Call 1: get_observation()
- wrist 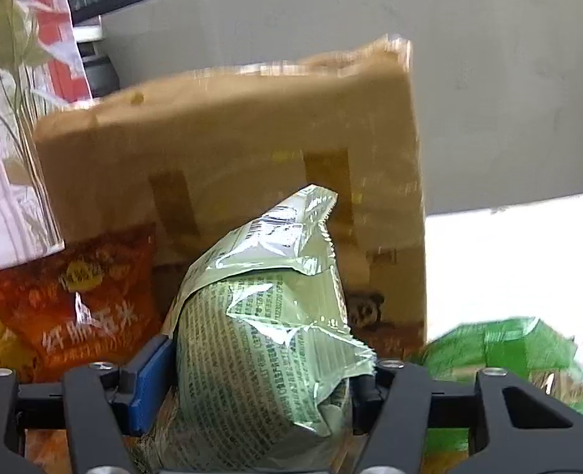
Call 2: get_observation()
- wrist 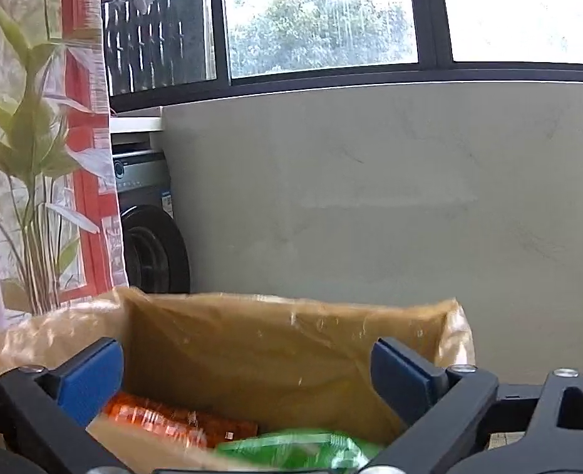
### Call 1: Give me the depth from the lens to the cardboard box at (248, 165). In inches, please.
11.8

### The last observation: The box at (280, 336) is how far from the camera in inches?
13.9

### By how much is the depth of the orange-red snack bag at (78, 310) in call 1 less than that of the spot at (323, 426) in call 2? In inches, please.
2.6

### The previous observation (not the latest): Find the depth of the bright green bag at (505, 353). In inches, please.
8.8

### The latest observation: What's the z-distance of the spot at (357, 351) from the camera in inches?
13.1

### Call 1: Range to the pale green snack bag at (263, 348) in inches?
4.1

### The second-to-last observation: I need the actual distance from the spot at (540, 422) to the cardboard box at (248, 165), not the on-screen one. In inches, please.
9.9

